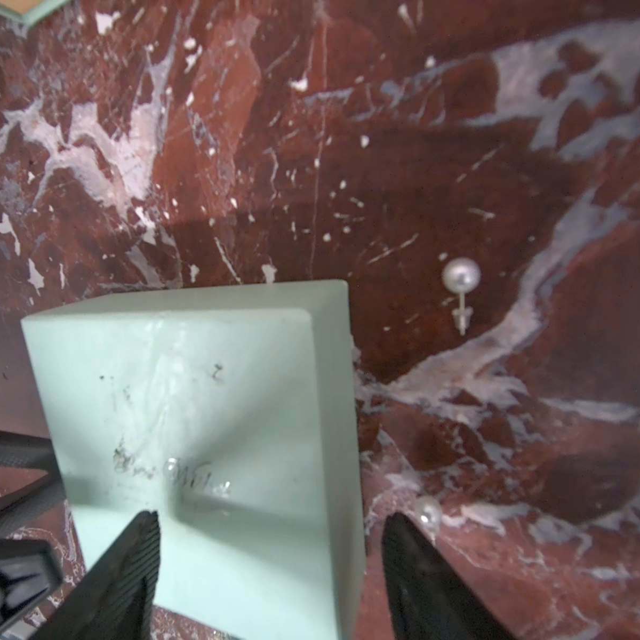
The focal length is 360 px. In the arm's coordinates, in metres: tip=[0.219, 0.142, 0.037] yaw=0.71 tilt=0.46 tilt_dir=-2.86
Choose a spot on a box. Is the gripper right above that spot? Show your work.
Box: pixel (209, 421)
Where the gripper would land: (270, 527)
Error right in the picture ~ -0.014 m
Error up in the picture ~ 0.030 m
Picture right, in the arm's axes = (cos(yaw), sin(yaw)) = (cos(0.71), sin(0.71)) = (0.758, 0.652)
Picture up, in the arm's axes = (-sin(yaw), cos(yaw)) = (-0.652, 0.758)
Move = error right * picture right + error up * picture up = -0.014 * (0.758, 0.652) + 0.030 * (-0.652, 0.758) = (-0.030, 0.014) m
Goal = tip + move = (0.219, 0.142) + (-0.030, 0.014) = (0.189, 0.156) m
Length of the move = sqrt((-0.030)**2 + 0.014**2) = 0.033 m
Lined up (within 0.02 m)? 0.033 >= 0.02, so no
